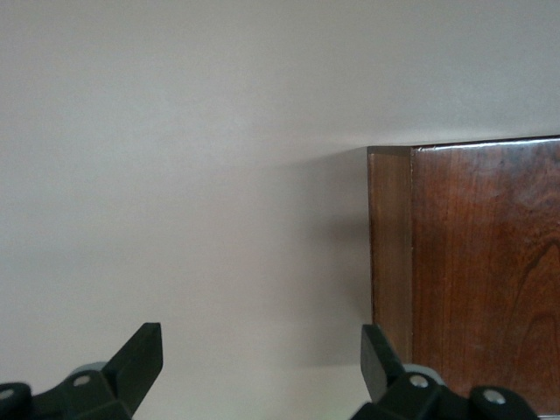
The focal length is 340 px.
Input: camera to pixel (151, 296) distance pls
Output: Around 62.6 cm.
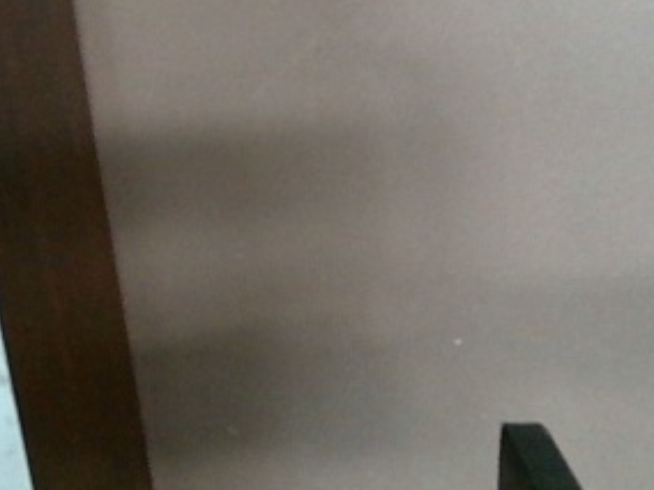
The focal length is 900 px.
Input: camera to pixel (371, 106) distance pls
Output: Around 26.2 cm.
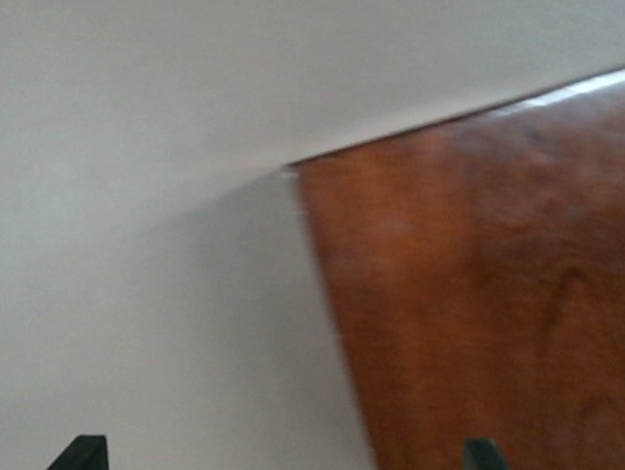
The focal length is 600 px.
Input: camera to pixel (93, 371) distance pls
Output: Around 60.0 cm.
